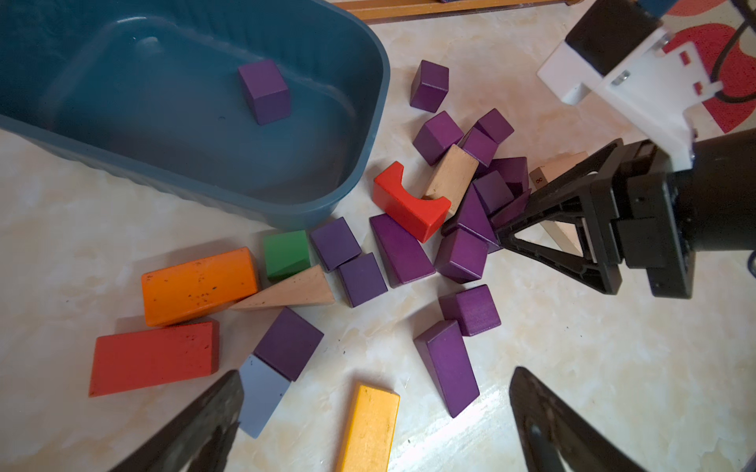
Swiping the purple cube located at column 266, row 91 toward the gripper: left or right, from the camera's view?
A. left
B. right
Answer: B
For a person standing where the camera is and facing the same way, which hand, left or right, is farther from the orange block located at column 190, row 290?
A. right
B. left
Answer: A
